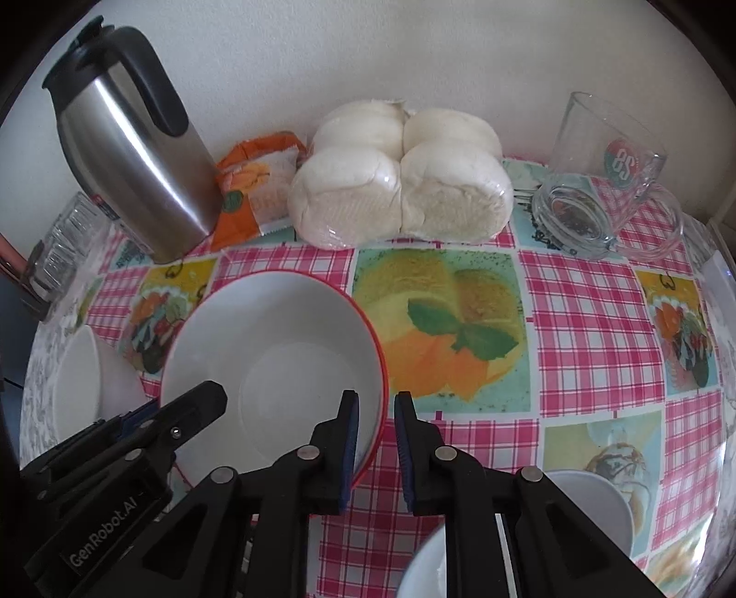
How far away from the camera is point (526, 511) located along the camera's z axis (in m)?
0.05

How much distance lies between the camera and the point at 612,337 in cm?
14.9

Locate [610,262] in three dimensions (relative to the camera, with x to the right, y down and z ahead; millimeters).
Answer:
(205, -53, 176)

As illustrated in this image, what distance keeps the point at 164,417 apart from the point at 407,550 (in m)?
0.14

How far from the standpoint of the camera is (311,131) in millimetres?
276

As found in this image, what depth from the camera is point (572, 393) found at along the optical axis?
14.1 cm

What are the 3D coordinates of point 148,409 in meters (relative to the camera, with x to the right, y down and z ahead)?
(-0.117, 0.044, 0.108)

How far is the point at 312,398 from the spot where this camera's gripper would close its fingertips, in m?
0.04

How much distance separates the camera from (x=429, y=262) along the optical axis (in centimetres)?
19.1

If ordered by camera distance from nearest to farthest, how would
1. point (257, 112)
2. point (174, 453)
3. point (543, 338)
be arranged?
point (174, 453)
point (543, 338)
point (257, 112)

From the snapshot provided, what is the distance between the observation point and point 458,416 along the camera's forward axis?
149 millimetres

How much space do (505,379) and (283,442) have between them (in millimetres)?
136

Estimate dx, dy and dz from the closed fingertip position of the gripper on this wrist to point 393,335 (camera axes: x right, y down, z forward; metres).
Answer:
(0.011, -0.030, 0.044)

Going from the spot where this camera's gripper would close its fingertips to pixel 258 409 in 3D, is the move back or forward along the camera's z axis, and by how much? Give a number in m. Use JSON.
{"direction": "forward", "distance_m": 0.022}

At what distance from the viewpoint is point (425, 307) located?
177 mm

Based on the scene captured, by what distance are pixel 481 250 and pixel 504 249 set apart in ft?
0.06

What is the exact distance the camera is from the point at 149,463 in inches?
2.66

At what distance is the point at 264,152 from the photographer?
22.5cm

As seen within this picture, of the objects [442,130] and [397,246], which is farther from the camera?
[397,246]

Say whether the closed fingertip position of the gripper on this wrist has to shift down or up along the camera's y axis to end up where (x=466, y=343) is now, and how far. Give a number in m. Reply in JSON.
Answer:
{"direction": "up", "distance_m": 0.025}

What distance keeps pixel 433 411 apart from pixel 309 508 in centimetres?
10.3

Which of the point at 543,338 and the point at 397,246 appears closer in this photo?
the point at 543,338

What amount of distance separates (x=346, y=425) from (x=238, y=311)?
0.277ft

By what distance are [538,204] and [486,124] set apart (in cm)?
8.1

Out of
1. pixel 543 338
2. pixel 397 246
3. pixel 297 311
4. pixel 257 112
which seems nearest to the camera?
pixel 297 311

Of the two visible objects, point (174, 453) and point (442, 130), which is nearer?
point (174, 453)

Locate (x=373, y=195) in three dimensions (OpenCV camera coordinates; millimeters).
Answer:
(0, -75, 153)
